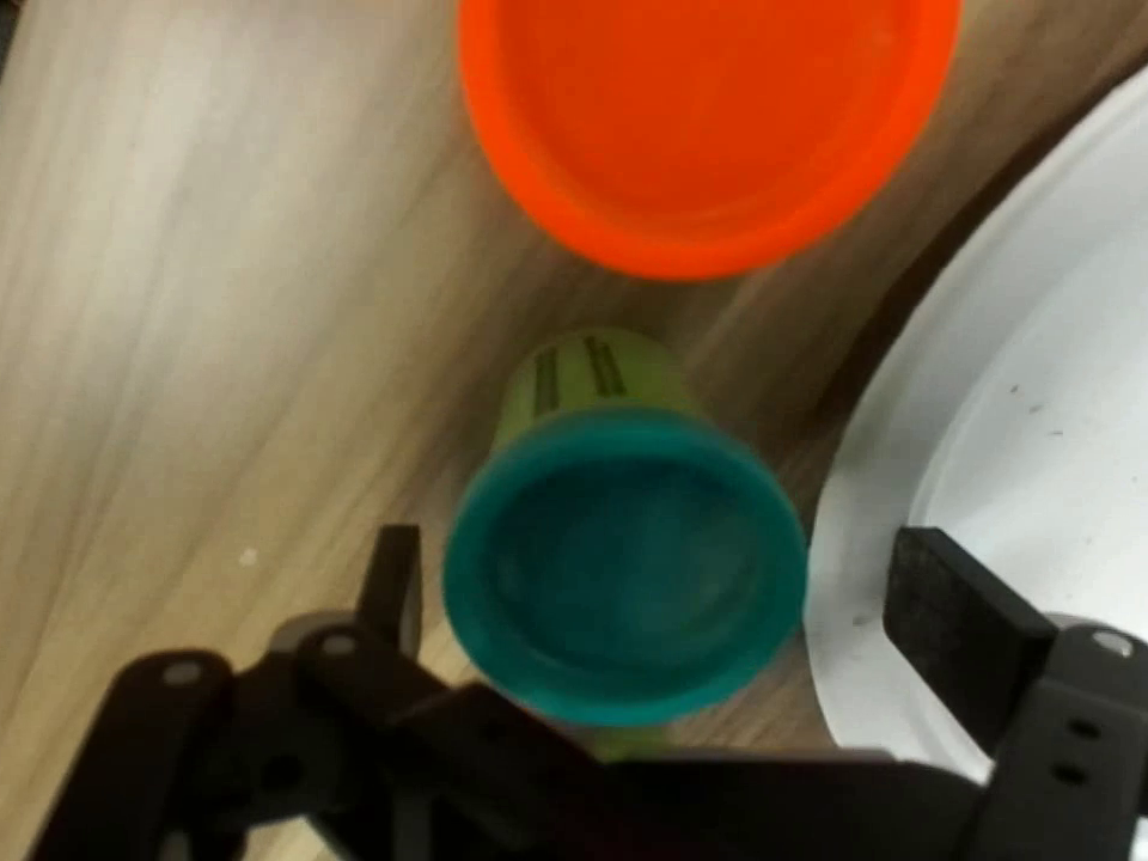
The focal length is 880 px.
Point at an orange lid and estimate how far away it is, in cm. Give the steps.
Pixel: (698, 123)
Edges: (480, 139), (914, 139)
Apparent size = 914 - 480 = 434 px
Actual size ≈ 4.6 cm
Distance from the camera = focal length * actual size / apparent size = 880 * 4.6 / 434 = 9.3 cm
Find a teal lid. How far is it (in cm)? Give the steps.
Pixel: (624, 578)
Edges: (445, 567), (805, 567)
Apparent size = 805 - 445 = 360 px
Actual size ≈ 4.9 cm
Distance from the camera = focal length * actual size / apparent size = 880 * 4.9 / 360 = 12.0 cm
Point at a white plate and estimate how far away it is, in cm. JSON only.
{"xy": [1049, 434], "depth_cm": 16.7}
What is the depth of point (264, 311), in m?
0.163
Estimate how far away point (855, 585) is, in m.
0.163
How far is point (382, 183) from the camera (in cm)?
15.2
